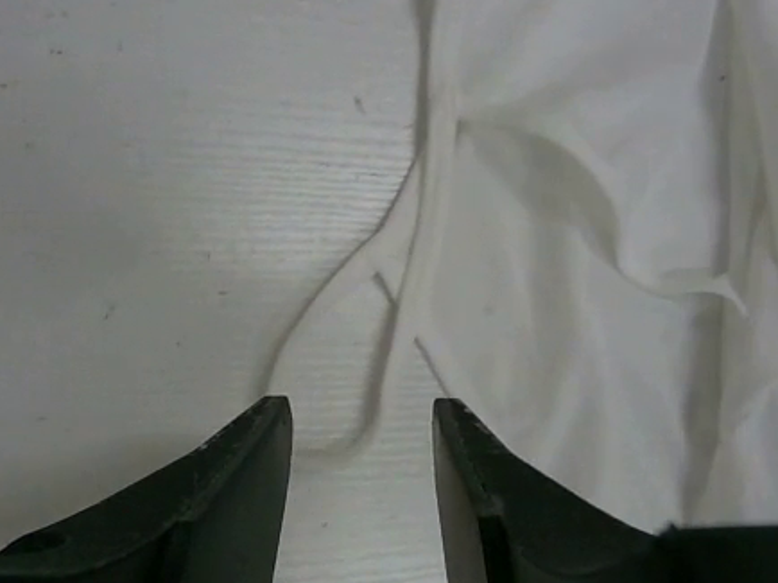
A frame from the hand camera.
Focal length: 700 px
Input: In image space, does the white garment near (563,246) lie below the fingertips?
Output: no
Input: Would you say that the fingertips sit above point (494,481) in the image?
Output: yes
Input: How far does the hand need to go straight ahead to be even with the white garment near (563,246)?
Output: 8.5 centimeters
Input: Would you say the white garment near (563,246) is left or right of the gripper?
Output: right
